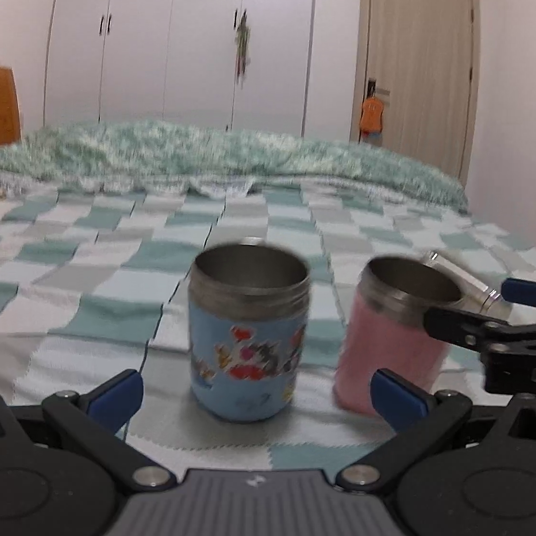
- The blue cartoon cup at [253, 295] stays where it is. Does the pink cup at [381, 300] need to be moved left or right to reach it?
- left
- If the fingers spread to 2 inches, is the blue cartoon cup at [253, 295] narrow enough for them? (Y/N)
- N
